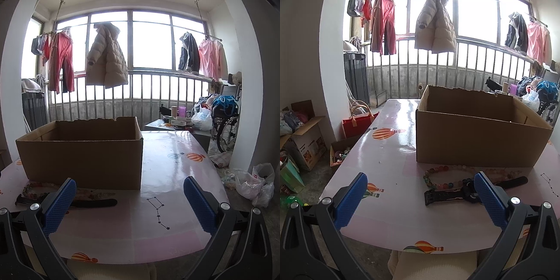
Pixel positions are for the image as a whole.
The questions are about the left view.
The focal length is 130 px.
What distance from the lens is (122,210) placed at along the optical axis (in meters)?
0.21

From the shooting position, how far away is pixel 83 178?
252 millimetres

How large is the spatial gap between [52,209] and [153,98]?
2.14m

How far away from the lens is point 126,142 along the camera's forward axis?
228 millimetres

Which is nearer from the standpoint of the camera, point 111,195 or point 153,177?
point 111,195

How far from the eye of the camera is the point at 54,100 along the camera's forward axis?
6.261ft

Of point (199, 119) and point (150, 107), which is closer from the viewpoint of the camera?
point (199, 119)

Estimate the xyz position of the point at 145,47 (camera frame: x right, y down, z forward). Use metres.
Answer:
(0.142, -1.652, 1.945)

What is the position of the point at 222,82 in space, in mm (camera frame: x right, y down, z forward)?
(1476, -1001, 1847)

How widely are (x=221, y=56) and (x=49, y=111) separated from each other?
9.890 ft

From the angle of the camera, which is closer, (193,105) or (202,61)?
(202,61)

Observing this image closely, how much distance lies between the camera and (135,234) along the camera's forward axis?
0.17 meters

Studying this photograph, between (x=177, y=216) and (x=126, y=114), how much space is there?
79.39 inches

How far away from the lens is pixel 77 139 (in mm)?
446

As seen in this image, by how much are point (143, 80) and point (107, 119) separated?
5.742 ft

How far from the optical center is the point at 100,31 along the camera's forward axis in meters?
1.16

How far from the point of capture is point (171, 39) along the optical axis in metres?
1.90

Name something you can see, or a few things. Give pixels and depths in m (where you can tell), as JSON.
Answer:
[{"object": "wheelchair", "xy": [227, 120], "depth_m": 1.324}, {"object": "bracelet", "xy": [32, 190]}, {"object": "table", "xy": [173, 172], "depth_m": 0.334}]
